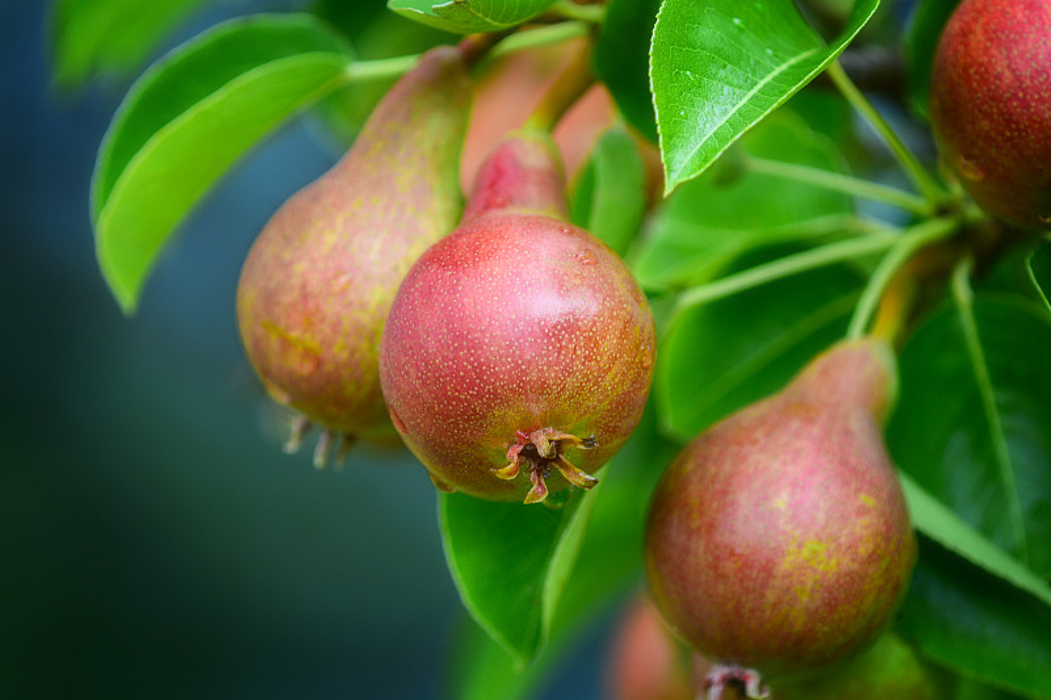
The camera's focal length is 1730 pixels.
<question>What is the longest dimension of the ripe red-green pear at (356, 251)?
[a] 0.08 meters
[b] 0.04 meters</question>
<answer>a</answer>
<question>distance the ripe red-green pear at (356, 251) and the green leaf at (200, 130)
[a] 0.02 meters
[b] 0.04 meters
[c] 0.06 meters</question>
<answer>c</answer>
